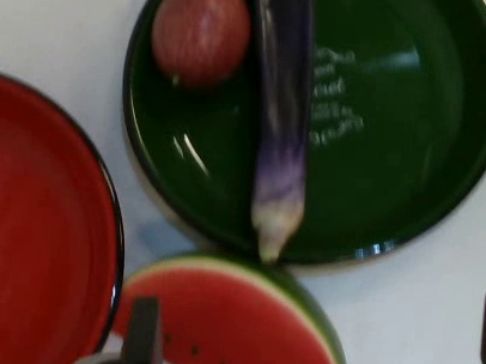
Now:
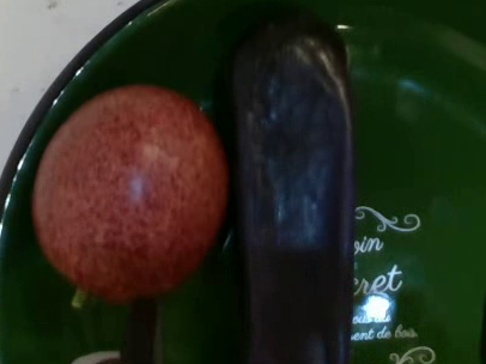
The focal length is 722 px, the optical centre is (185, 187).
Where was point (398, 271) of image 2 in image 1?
[342, 80]
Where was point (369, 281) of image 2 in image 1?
[327, 85]
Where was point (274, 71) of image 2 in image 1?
out of view
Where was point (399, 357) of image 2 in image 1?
[344, 123]
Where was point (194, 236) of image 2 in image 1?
[234, 40]
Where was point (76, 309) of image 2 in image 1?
[169, 103]
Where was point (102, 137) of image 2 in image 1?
out of view
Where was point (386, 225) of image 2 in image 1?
[336, 57]
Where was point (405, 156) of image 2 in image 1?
[346, 22]
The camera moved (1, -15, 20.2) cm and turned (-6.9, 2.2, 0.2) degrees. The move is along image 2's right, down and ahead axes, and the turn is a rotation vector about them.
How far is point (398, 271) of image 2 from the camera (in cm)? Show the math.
Same point in image 1: (342, 80)
Lens distortion: small
Corrected for the turn = (342, 80) rotated by (6.9, -2.2, -0.2) degrees = (316, -10)
Shift in y = -10 - 271 = -281 px
Pixels from centre = -10 - 187 = -197 px
Depth = (focal length × move down - pixels from centre × move ahead) / shift = (722 × (-15) - (-197) × 20.2) / (-281) = (-10830 - (-3979.4)) / (-281) = -6850.6 / (-281) = 24.4 cm
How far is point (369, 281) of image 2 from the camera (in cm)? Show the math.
Same point in image 1: (327, 85)
Lens distortion: small
Corrected for the turn = (327, 85) rotated by (6.9, -2.2, -0.2) degrees = (301, -5)
Shift in y = -5 - 281 = -286 px
Pixels from centre = -5 - 187 = -192 px
Depth = (focal length × move down - pixels from centre × move ahead) / shift = (722 × (-15) - (-192) × 20.2) / (-286) = (-10830 - (-3878.4)) / (-286) = -6951.6 / (-286) = 24.3 cm
